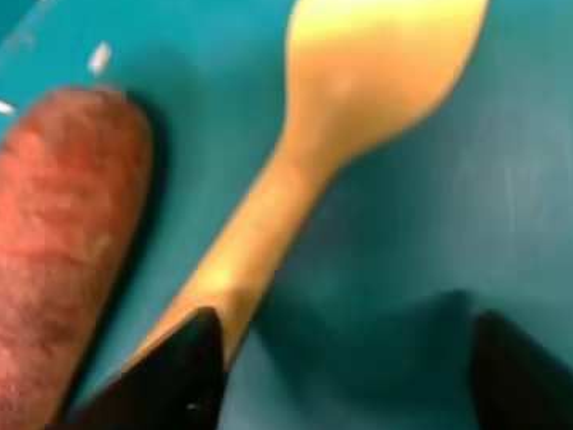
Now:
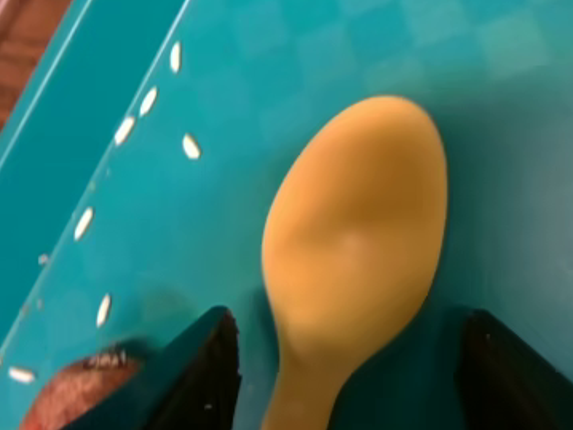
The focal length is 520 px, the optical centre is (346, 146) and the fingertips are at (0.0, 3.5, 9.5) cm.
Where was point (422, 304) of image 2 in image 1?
[430, 112]
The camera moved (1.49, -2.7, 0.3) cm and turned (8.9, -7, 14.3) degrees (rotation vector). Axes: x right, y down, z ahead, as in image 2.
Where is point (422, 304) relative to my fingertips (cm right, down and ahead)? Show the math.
Match in image 1: (430, 112)
Lens distortion: small
Without the rotation = (430, 112) rotated by (-8.9, 7, -14.3) degrees = (495, 164)
Shift in y = 164 - 304 = -140 px
Pixels from centre = 164 - 146 = 18 px
Depth = (focal length * move down - pixels from centre * move ahead) / shift = (520 * (-2.7) - 18 * 0.3) / (-140) = (-1404 - 5.4) / (-140) = -1409.4 / (-140) = 10.1 cm
Right of the camera = (x - centre x) * depth / focal length = (422 - 346) * 10.1 / 520 = 1.5 cm
Down from the camera = (y - centre y) * depth / focal length = (304 - 146) * 10.1 / 520 = 3.1 cm
Offset = (right, down, depth) - fingertips = (1.5, 3.1, 10.1) - (0.0, 3.5, 9.5) = (1.5, -0.4, 0.6) cm
Is that point where the fingertips would close? maybe
